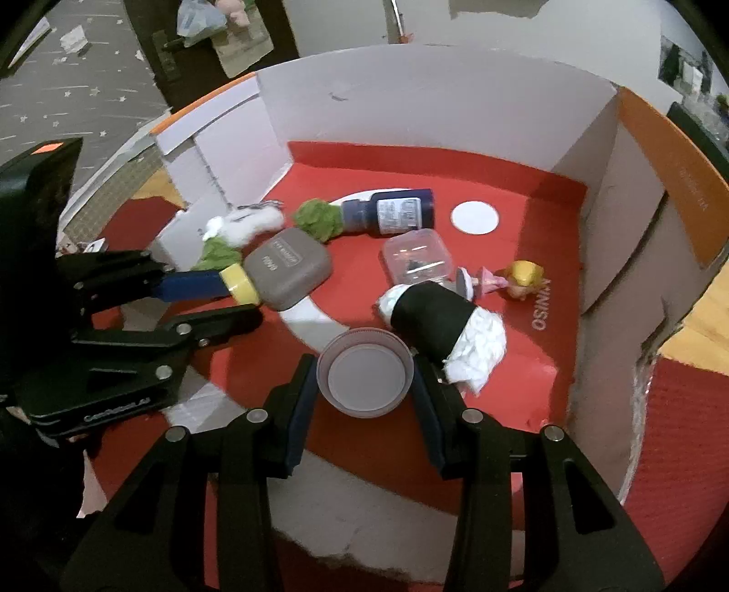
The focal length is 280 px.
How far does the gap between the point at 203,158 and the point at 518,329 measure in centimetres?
22.6

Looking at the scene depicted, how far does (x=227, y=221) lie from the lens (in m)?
0.177

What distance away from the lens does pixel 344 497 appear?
0.304 feet

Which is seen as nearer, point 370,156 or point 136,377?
point 136,377

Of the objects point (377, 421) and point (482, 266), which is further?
point (482, 266)

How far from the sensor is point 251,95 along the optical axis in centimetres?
17.4

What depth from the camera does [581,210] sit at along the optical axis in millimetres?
137

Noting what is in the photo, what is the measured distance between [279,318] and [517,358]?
124 millimetres

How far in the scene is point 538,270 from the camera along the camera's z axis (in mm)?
120

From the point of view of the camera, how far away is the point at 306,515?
3.56 inches

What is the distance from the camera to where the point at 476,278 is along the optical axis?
0.443ft

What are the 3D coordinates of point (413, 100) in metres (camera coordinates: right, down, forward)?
(0.035, -0.125, 0.150)

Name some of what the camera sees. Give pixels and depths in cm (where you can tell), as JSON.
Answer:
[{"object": "clear round lid", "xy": [365, 371]}, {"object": "black-and-white sushi plush", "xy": [444, 328], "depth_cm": 10.9}, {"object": "yellow cap", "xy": [239, 283], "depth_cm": 14.7}]

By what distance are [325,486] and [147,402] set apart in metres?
0.085

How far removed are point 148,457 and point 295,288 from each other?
0.363 feet

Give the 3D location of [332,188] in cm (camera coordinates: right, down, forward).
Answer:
(-2.2, -8.1, 20.7)

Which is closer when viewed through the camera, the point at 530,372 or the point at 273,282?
the point at 530,372

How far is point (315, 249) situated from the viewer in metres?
0.156
